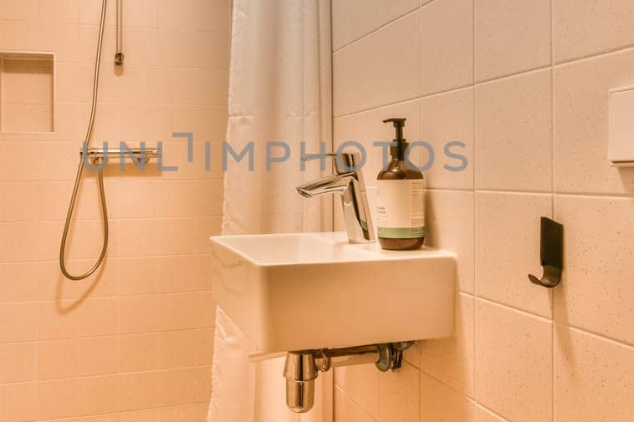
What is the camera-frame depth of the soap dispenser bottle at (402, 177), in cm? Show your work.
Edges: (400, 117), (400, 251)
True size parallel to the image plane ~ 22.2 cm
Size in the image = 251 - 117 = 134 px
Focal length ~ 570 px
Distance = focal length * true size / size in the image = 570 * 22.2 / 134 = 94.4 cm
